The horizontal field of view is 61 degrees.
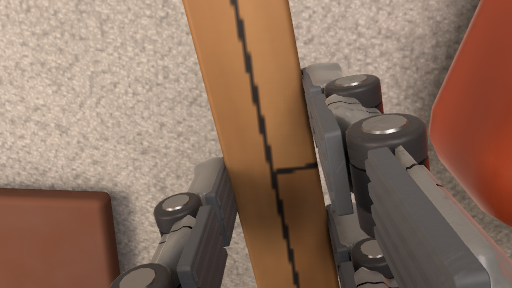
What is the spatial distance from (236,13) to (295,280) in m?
0.10

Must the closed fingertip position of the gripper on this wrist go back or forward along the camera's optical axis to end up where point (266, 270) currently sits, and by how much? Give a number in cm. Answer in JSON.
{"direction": "forward", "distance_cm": 2.3}

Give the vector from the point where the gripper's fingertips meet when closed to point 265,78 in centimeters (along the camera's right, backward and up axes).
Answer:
(-0.3, 0.5, 3.9)

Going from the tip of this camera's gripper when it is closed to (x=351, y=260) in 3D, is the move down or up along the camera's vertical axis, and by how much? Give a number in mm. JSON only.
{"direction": "down", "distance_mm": 20}

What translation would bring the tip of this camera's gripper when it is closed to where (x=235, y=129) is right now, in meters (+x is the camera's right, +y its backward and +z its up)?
(-0.013, -0.002, 0.023)

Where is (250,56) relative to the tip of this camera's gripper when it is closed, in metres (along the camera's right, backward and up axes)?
(-0.008, 0.007, 0.046)

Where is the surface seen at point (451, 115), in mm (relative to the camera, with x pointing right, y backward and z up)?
(119, -268, 17)

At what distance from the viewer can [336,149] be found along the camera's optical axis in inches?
3.53

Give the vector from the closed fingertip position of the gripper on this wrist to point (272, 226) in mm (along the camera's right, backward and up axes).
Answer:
(0, -15, -12)

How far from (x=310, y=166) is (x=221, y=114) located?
1.40 inches

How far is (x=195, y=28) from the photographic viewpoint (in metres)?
0.14

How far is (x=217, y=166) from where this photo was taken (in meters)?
0.15

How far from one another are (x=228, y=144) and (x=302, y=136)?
25mm

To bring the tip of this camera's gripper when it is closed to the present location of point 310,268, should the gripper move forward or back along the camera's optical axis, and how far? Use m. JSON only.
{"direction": "forward", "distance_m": 0.021}

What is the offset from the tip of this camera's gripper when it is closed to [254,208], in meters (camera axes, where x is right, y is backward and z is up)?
(-0.007, -0.013, -0.005)

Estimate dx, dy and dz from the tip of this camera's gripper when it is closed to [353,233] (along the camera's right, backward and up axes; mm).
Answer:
(26, 0, -12)

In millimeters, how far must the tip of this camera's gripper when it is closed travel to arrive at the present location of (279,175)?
11

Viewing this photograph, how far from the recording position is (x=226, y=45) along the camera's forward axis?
138 mm

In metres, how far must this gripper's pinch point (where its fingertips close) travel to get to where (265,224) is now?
0.02

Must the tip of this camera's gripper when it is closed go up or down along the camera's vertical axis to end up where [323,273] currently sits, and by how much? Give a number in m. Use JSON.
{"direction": "down", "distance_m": 0.031}
